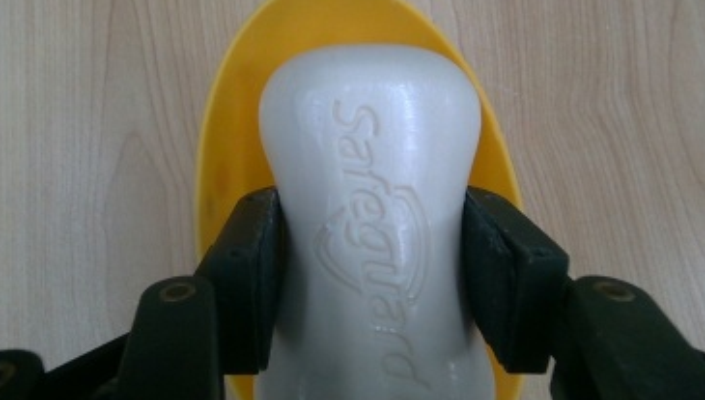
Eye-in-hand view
The difference in camera distance, the surface at (661, 174) minus the surface at (89, 165), is twenty-four millimetres.
The surface at (89, 165) and the surface at (673, 263) sit about two hundred eighteen millimetres from each other.
In this image, the depth of the surface at (28, 66) is roughly one hundred forty-six millimetres.
Given the surface at (366, 327) and the surface at (607, 230), the farther one from the lens is the surface at (607, 230).
Measured from the camera, the surface at (673, 263) is one hundred sixty-four millimetres away.
The distance between the lens and the surface at (510, 47) is one hundred sixty-eight millimetres.
Measured in 3D, the distance from the surface at (607, 230) to the surface at (28, 66) is two hundred twenty-three millimetres.
